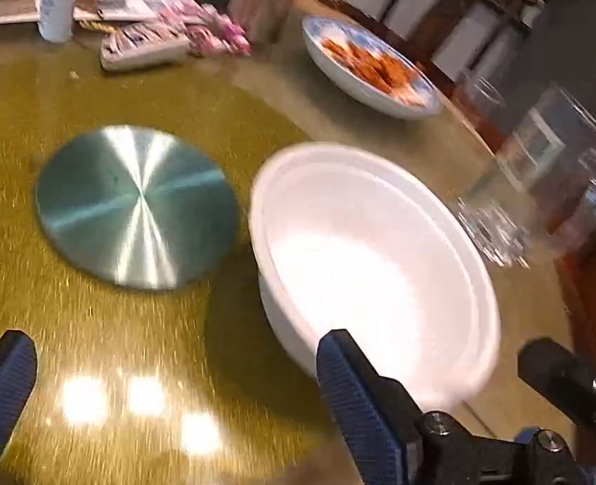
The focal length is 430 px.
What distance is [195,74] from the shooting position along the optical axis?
337 millimetres

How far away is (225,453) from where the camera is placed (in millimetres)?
180

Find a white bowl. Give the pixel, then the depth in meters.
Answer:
(372, 265), 0.268 meters

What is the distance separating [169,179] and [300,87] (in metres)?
0.220

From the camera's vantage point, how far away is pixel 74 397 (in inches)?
6.28

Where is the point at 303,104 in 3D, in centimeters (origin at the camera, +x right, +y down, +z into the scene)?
(0.9, -13.1, 40.1)

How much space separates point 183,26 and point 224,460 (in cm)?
35.6

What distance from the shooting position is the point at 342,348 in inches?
4.27

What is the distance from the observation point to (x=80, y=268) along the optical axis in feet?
0.636

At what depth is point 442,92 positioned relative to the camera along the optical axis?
689 mm

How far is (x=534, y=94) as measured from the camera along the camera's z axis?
1453 mm

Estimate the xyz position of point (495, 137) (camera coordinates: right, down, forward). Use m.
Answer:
(0.332, -0.159, 0.641)

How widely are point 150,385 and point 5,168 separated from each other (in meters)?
0.149

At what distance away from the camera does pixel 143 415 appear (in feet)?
0.560

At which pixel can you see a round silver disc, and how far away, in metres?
(138, 205), 0.228 metres

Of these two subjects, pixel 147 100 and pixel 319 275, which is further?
pixel 147 100

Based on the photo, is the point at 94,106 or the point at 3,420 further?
the point at 94,106

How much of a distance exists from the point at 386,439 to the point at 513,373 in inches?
12.81

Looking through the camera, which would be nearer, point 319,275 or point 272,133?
point 319,275
